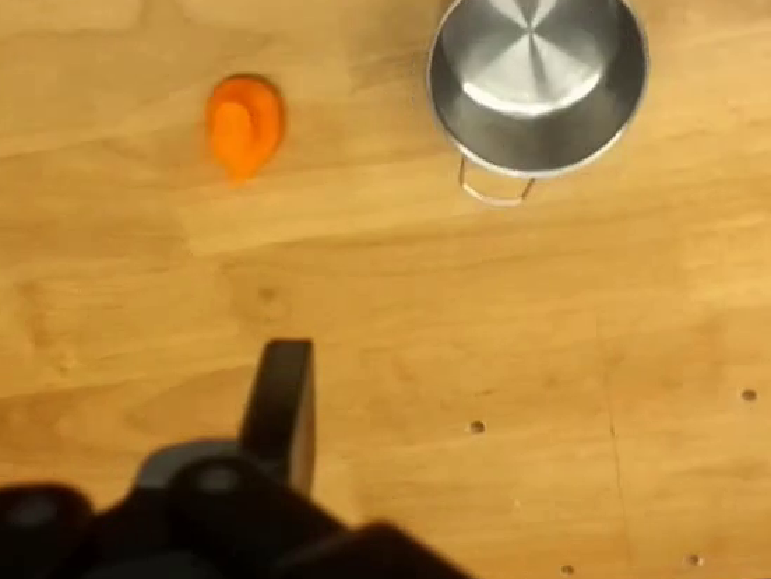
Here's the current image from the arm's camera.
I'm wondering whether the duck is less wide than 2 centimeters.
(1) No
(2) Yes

(1)

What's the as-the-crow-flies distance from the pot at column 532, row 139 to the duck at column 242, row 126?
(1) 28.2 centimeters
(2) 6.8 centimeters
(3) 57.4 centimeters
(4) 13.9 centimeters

(4)

